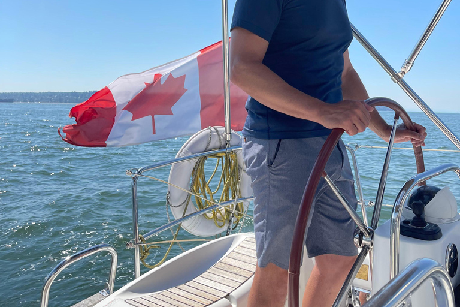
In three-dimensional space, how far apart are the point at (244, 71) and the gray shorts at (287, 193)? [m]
0.43m
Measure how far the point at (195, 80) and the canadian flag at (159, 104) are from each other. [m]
0.33m
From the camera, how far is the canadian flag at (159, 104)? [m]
3.48m
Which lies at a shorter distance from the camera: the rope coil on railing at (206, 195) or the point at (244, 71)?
The point at (244, 71)
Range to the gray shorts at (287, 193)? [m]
1.92m
